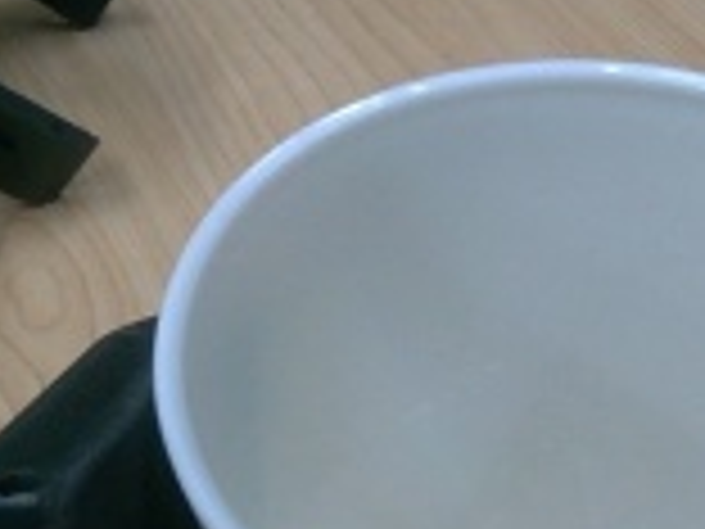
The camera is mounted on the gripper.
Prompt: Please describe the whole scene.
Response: A round white container, probably a cup, fills most of the view, and its inside looks empty. It is over a light brown wood-grain surface. Dark parts, likely belonging to the gripper, show at the lower left, and more black pieces are at the upper left.

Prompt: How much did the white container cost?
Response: I can't tell its price from the photo.

Prompt: Does the point at (359, 323) appear deeper in the image than the point at (499, 472)?
Response: no

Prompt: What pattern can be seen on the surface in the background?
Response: Light wood grain

Prompt: Find the distance between the white paper cup at (621, 463) and the camera.
Response: 5.0 inches

